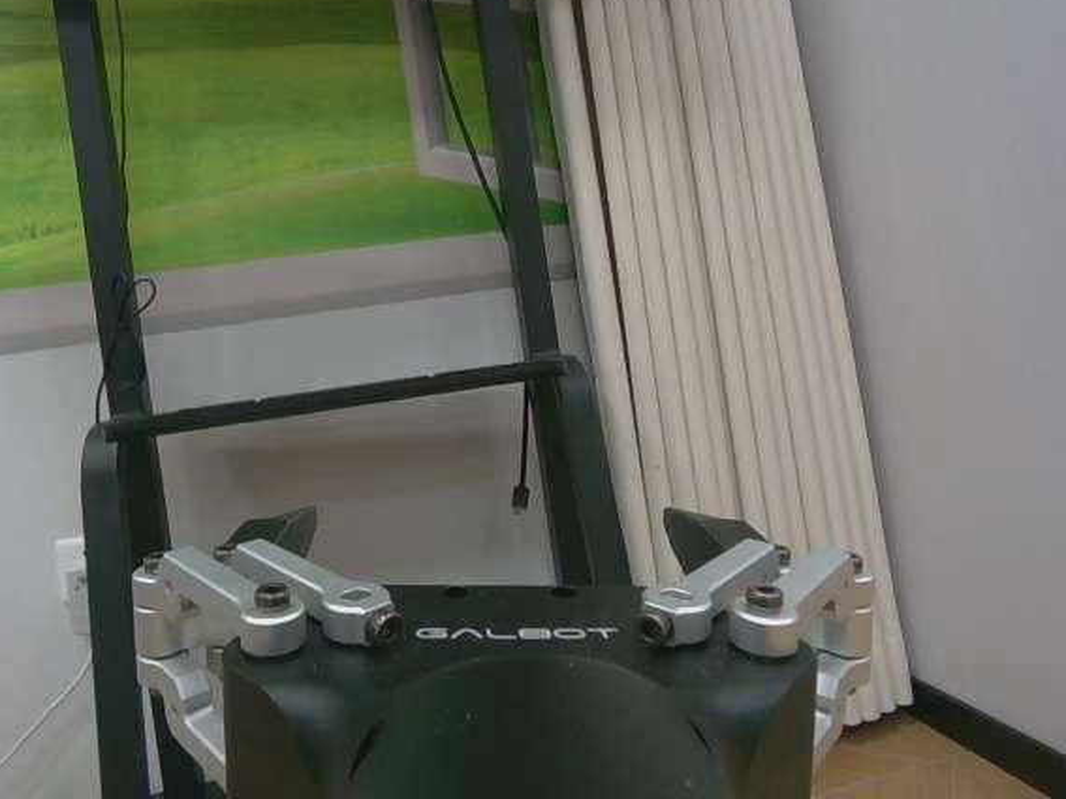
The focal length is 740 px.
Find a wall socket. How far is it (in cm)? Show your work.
Position in the image: (70, 593)
Endpoints: (69, 539), (76, 632)
Span in pixels = √((76 − 69)² + (632 − 539)²) = 93 px
Physical span ≈ 12.4 cm
Depth = focal length × physical span ÷ span in pixels = 740 × 12.4 ÷ 93 = 98.7 cm
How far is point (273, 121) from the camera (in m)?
1.043
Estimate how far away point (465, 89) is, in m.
1.087
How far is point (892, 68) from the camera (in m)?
0.928
